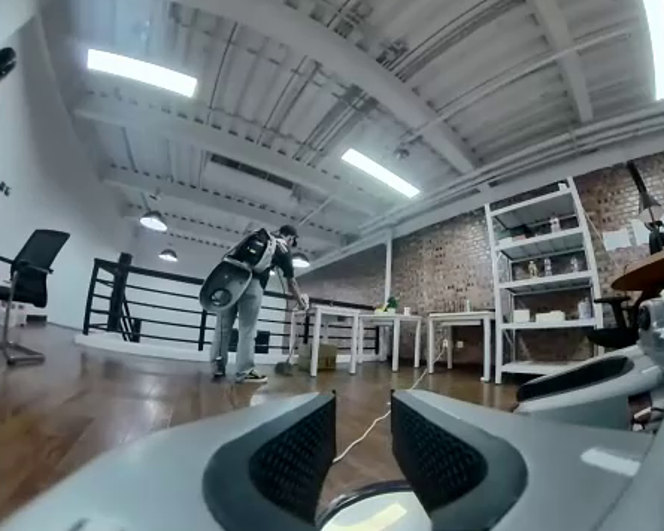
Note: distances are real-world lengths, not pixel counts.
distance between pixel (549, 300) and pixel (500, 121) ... 224 cm
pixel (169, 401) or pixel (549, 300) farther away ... Pixel (549, 300)
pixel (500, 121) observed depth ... 206 cm
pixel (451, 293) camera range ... 303 cm
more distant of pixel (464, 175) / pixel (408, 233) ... Pixel (408, 233)
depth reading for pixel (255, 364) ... 263 cm
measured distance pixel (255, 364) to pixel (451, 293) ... 289 cm
